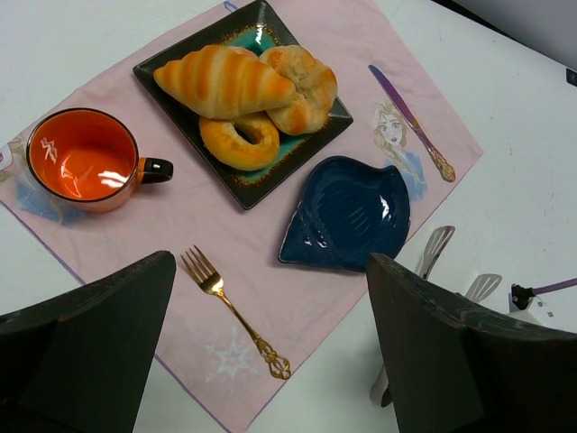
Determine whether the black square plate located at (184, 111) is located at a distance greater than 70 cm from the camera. No
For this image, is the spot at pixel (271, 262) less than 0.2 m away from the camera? No
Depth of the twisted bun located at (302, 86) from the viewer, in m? 0.428 m
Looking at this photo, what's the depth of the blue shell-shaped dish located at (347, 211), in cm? 47.3 cm
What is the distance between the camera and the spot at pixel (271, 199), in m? 0.454 m
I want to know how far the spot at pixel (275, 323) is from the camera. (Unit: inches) 17.3 in
